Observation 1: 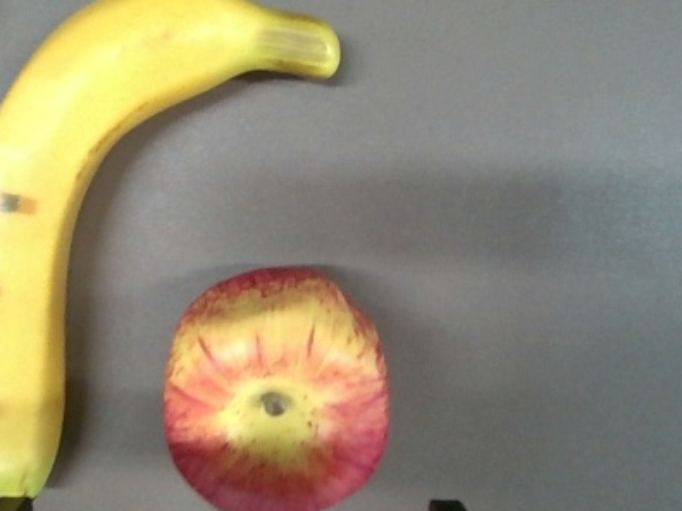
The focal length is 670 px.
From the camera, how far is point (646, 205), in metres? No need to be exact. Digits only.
0.25
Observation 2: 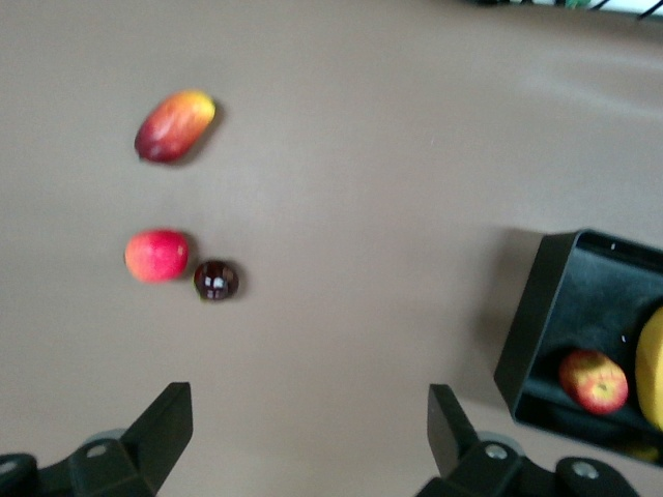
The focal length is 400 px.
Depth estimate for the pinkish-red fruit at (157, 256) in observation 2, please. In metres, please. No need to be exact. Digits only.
0.52
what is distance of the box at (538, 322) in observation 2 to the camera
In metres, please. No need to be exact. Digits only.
0.48
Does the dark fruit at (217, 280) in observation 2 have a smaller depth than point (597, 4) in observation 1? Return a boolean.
false
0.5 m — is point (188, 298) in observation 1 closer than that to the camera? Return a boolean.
true
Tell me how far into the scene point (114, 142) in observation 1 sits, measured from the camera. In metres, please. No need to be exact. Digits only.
0.21
